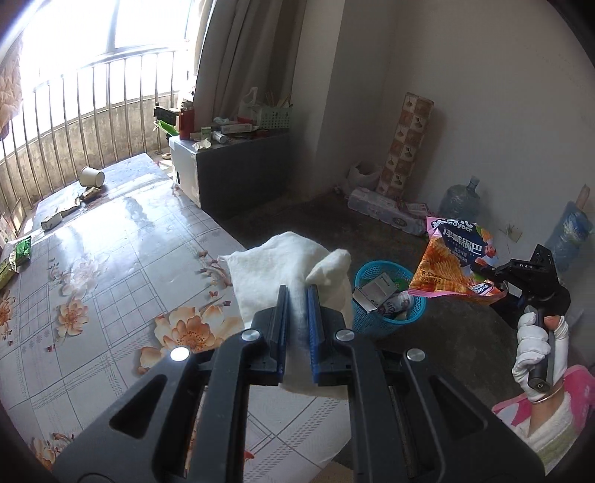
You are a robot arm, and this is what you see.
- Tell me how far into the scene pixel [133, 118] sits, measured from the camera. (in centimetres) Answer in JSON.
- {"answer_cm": 142.0}
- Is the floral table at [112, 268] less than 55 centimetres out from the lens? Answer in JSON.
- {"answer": true}
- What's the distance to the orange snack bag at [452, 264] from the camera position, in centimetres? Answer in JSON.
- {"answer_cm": 26.9}
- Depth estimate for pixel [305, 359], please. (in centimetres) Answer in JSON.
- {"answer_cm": 9.7}
